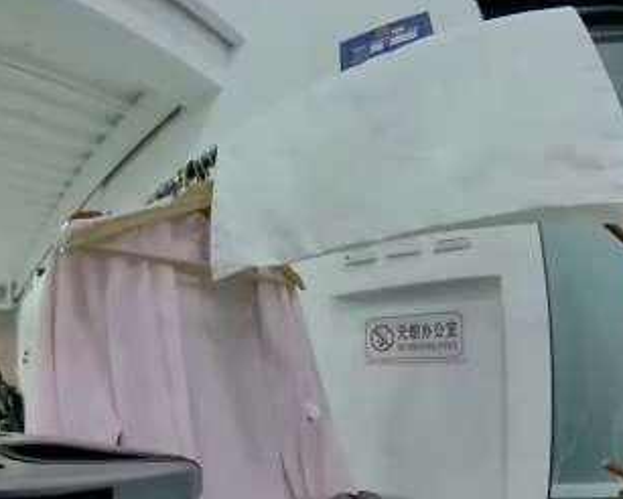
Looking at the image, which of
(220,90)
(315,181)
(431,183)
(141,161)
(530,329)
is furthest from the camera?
(141,161)

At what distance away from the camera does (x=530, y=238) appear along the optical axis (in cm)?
56.3

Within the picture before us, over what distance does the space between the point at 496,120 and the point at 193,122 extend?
1.496m

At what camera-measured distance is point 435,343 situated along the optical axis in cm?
64.7

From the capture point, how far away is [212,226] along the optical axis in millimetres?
485

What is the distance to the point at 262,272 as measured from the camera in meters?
0.589

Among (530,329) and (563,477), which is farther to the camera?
(563,477)

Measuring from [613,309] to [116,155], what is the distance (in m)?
2.632

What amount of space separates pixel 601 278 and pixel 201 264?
107.2cm

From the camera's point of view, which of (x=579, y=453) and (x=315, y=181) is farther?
(x=579, y=453)

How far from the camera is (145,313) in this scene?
0.377m

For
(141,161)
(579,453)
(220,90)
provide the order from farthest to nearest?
(141,161) > (220,90) > (579,453)

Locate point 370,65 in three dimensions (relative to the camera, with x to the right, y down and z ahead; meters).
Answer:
(0.065, -0.231, 0.375)

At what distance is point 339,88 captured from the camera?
15.55 inches

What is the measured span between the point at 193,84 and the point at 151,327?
4.489 ft

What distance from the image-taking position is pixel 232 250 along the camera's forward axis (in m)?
0.443

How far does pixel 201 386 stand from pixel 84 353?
0.169 meters

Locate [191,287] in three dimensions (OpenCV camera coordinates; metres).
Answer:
(-0.181, 0.050, 0.460)

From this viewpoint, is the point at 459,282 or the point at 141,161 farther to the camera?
the point at 141,161

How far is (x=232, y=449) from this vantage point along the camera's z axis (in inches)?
16.04

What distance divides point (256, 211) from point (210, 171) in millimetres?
199

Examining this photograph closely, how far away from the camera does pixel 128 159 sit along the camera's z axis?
1917 mm

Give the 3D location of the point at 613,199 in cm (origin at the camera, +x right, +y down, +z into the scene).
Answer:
(24.1, -6.0, 19.1)
